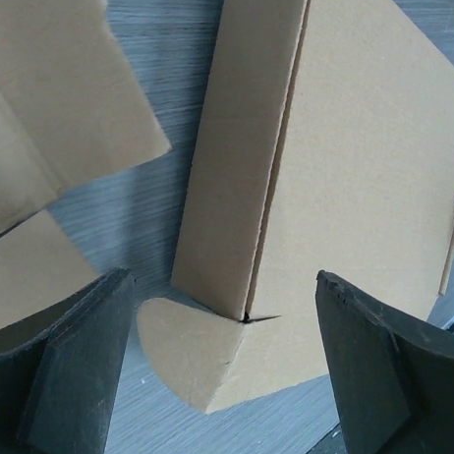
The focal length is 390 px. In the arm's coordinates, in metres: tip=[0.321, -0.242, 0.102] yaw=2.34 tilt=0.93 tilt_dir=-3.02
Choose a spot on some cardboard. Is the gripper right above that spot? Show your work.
Cardboard: pixel (337, 147)
Spot straight below the gripper: (127, 239)
Error right in the picture ≈ 0.090 m
Error up in the picture ≈ 0.051 m
Picture right, in the arm's axes = (cos(yaw), sin(yaw)) = (cos(2.34), sin(2.34)) = (-0.696, 0.718)
Picture up, in the arm's axes = (-sin(yaw), cos(yaw)) = (-0.718, -0.696)
Move = error right * picture right + error up * picture up = 0.090 * (-0.696, 0.718) + 0.051 * (-0.718, -0.696) = (-0.099, 0.029) m
Goal = tip + move = (0.321, -0.242) + (-0.099, 0.029) = (0.222, -0.213) m
Length of the move = sqrt((-0.099)^2 + 0.029^2) = 0.103 m
Lined up (within 0.02 m)? 0.103 >= 0.02, so no
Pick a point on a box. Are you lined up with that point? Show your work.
Box: pixel (33, 109)
Spot straight below the gripper: (127, 239)
Error right in the picture ≈ -0.048 m
Error up in the picture ≈ 0.065 m
Picture right, in the arm's axes = (cos(yaw), sin(yaw)) = (cos(2.34), sin(2.34)) = (-0.696, 0.718)
Picture up, in the arm's axes = (-sin(yaw), cos(yaw)) = (-0.718, -0.696)
Move = error right * picture right + error up * picture up = -0.048 * (-0.696, 0.718) + 0.065 * (-0.718, -0.696) = (-0.013, -0.080) m
Goal = tip + move = (0.321, -0.242) + (-0.013, -0.080) = (0.308, -0.322) m
Length of the move = sqrt((-0.013)^2 + (-0.080)^2) = 0.081 m
Lined up (within 0.02 m)? 0.081 >= 0.02, so no
